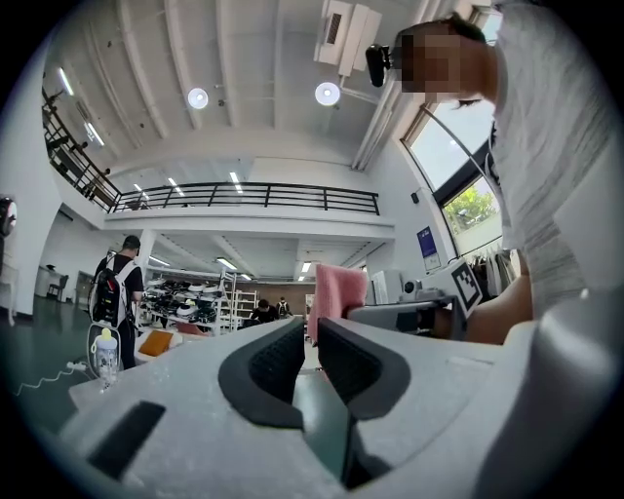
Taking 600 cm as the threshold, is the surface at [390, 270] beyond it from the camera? No.
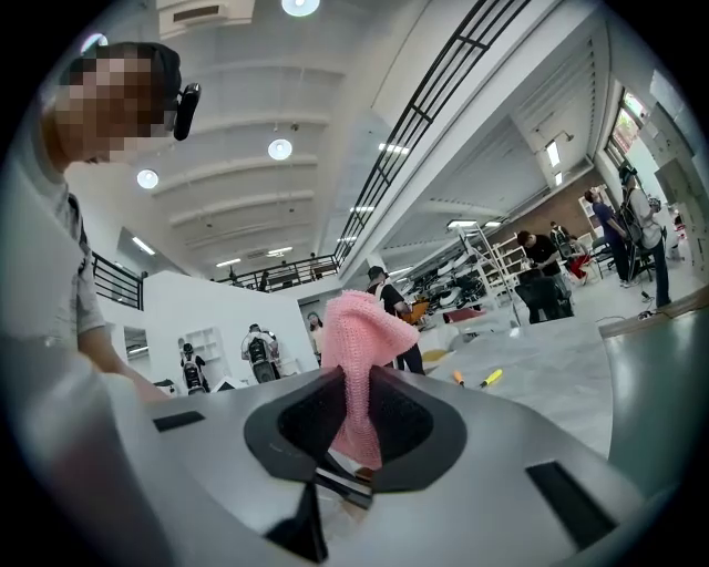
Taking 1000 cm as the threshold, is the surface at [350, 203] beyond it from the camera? No.
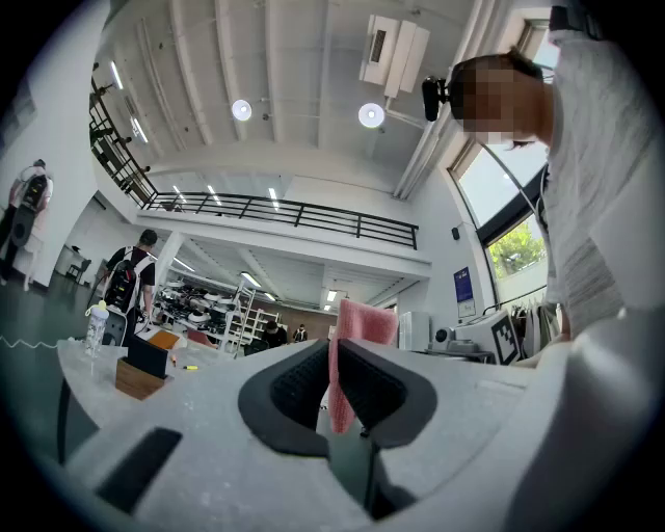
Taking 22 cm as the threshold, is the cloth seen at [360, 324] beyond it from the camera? No.
